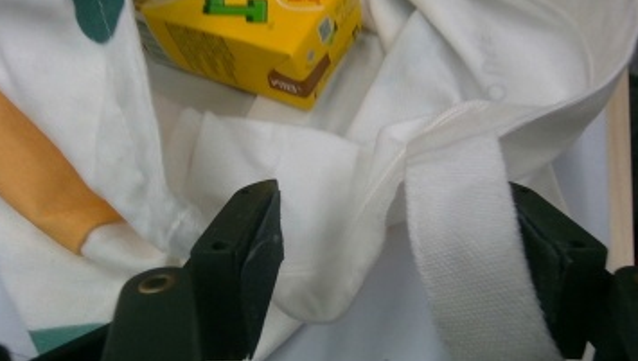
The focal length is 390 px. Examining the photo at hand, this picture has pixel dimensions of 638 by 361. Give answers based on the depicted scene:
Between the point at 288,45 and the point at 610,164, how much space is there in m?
0.160

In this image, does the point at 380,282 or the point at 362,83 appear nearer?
the point at 380,282

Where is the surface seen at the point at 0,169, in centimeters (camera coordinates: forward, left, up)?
(16.0, 12.4, 0.4)

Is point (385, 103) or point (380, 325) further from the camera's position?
point (385, 103)

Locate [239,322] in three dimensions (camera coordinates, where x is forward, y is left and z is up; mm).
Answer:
(73, 15, -26)

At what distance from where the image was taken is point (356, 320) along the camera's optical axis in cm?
16.0

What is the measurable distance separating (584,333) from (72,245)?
164 mm

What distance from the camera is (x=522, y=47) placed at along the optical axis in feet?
0.578

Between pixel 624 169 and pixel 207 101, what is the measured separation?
21.1 cm

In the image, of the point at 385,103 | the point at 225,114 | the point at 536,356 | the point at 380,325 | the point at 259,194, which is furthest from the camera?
the point at 225,114

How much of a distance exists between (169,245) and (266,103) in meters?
0.102

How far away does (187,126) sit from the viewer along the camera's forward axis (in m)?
0.198

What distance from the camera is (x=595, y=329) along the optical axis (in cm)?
6.6

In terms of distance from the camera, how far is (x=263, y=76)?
0.617 ft

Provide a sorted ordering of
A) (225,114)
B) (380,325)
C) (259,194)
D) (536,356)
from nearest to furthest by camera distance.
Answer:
1. (536,356)
2. (259,194)
3. (380,325)
4. (225,114)

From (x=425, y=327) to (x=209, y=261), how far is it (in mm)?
115

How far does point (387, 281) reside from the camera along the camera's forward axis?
166 mm

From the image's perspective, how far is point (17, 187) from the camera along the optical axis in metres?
0.160

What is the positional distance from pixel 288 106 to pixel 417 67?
6.8 centimetres

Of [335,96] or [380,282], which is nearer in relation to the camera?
[380,282]

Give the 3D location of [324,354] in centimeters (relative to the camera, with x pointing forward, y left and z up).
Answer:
(15.6, -0.2, -7.0)

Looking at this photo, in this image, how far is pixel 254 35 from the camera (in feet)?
0.564

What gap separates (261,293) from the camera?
0.275ft
